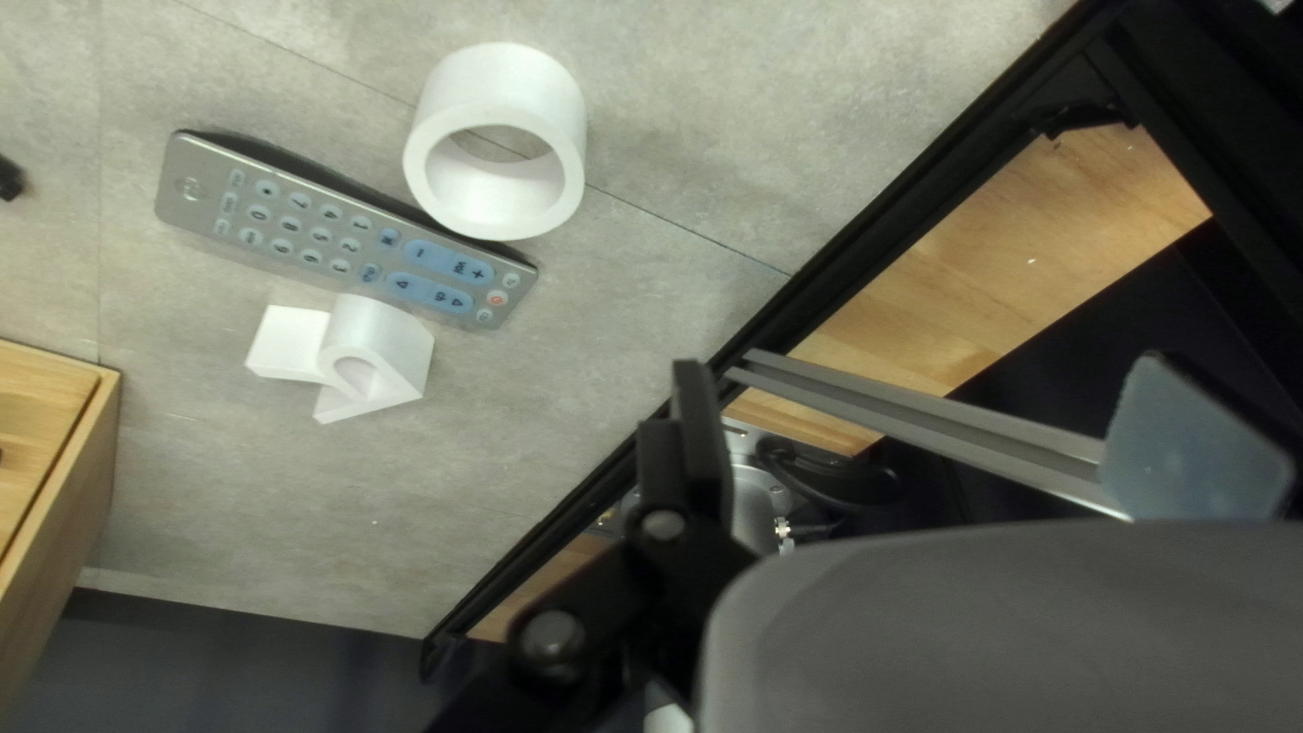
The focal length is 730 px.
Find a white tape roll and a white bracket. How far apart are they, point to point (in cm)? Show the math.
White tape roll: pixel (495, 85), depth ≈ 25.3 cm
White bracket: pixel (360, 347), depth ≈ 34.5 cm
Difference across the image ≈ 12.0 cm
Depth difference = 34.5 - 25.3 = 9.2 cm
Distance = sqrt(difference across the image^2 + depth difference^2) = sqrt(12.0^2 + 9.2^2) = 15.1 cm
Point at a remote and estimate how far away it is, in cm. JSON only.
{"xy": [246, 194], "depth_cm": 28.9}
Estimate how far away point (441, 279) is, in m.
0.337
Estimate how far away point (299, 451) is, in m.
0.489
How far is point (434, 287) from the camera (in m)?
0.340
